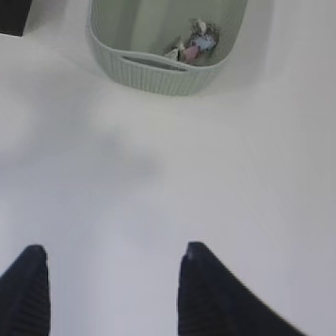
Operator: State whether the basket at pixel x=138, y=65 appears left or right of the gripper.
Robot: right
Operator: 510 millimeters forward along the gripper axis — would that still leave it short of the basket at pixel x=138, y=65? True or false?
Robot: false
